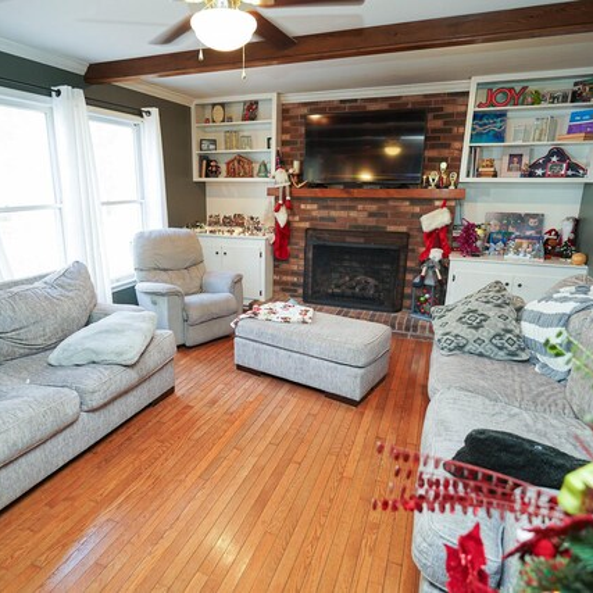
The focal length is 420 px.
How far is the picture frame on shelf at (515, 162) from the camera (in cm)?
398.8
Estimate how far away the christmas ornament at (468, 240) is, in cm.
408.2
